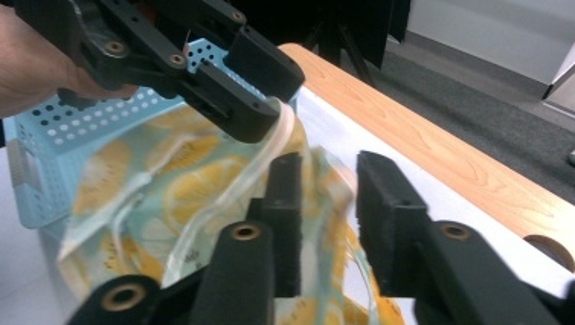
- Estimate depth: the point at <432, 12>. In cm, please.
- about 158.0 centimeters
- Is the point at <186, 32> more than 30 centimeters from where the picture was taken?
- no
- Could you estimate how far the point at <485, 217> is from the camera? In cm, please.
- about 33.4 centimeters
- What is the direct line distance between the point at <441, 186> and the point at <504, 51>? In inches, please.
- about 54.9 inches
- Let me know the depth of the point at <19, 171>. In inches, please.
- about 13.1 inches
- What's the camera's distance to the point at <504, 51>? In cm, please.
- about 140.2 centimeters
